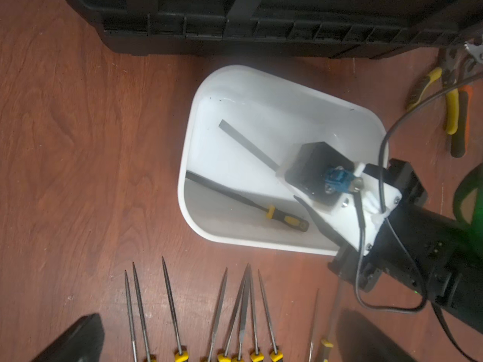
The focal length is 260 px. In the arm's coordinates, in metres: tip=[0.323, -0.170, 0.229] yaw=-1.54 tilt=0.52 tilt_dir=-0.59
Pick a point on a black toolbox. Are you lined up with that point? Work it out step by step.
Black toolbox: at (335, 0)
Going straight down, the gripper lands at: (164, 212)
Gap right in the picture ~ 0.120 m
Gap up in the picture ~ 0.173 m
Picture right, in the arm's axes = (cos(yaw), sin(yaw)) = (cos(-1.54), sin(-1.54)) = (0.031, -1.000)
Picture up, in the arm's axes = (-sin(yaw), cos(yaw)) = (1.000, 0.031)
Move = gap right * picture right + gap up * picture up = 0.120 * (0.031, -1.000) + 0.173 * (1.000, 0.031) = (0.177, -0.115) m
New position = tip + move = (0.323, -0.170) + (0.177, -0.115) = (0.500, -0.285) m
Distance to move = sqrt(0.177**2 + (-0.115)**2) = 0.211 m
Lined up (within 0.02 m)? 0.211 >= 0.02, so no
